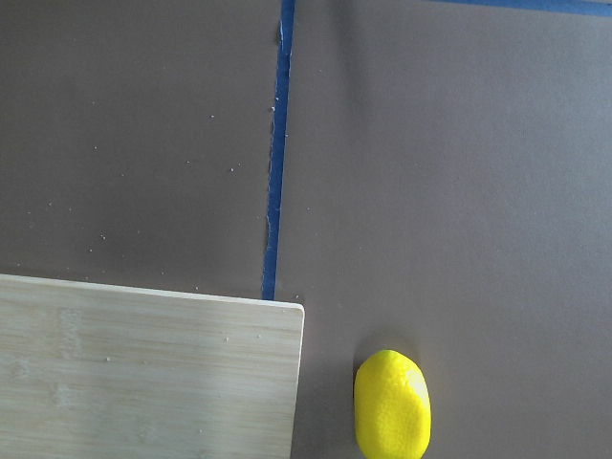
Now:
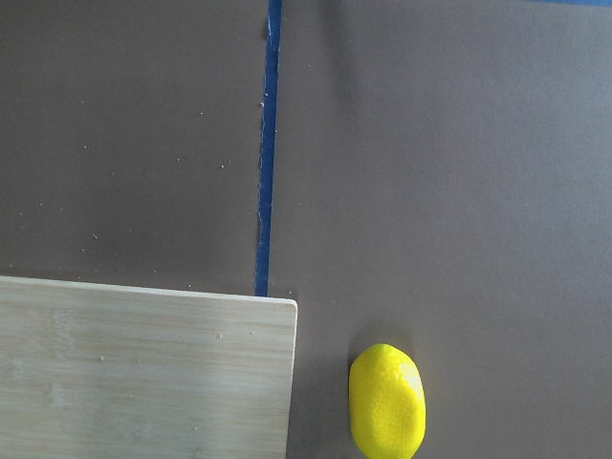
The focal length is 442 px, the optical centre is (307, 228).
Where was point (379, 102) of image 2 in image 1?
[389, 109]
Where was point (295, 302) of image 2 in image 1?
[301, 307]
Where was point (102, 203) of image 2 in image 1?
[111, 204]
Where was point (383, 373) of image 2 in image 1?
[390, 379]
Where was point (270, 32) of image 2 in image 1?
[282, 37]
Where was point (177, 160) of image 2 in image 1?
[187, 162]
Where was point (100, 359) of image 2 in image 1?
[107, 360]
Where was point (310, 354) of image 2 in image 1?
[316, 358]
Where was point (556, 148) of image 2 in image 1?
[564, 158]
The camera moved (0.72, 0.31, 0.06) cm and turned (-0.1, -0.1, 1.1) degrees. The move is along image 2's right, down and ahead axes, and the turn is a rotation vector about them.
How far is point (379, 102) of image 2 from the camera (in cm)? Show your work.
In image 1: (389, 109)
Lens distortion: small
With the camera's turn undone = (389, 109) rotated by (0.1, 0.1, -1.1) degrees = (388, 107)
Disparity in x = 388 - 379 = 9 px, too small to triangulate
Depth by eye: about 34.1 cm
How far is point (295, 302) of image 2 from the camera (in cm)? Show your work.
In image 1: (301, 307)
Lens distortion: small
With the camera's turn undone = (301, 307) rotated by (0.1, 0.1, -1.1) degrees = (303, 306)
Disparity in x = 303 - 295 = 8 px, too small to triangulate
Depth by eye: about 33.9 cm
